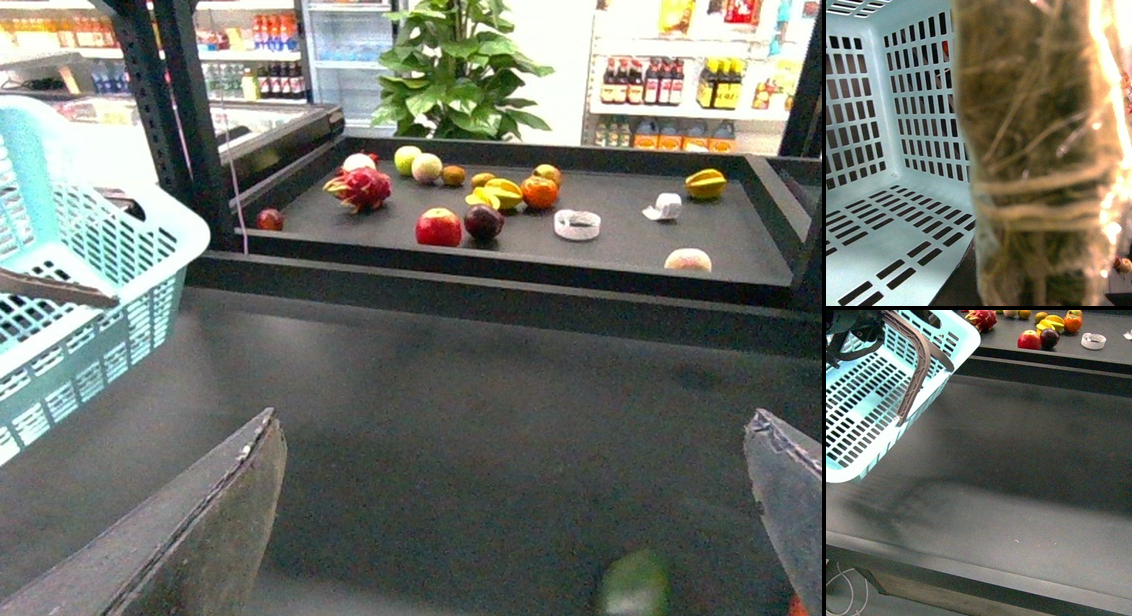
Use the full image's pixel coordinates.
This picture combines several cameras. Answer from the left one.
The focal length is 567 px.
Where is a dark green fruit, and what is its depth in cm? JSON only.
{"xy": [635, 588], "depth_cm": 48.0}
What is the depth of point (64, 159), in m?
0.572
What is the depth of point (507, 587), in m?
0.533
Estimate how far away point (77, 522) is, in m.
0.592
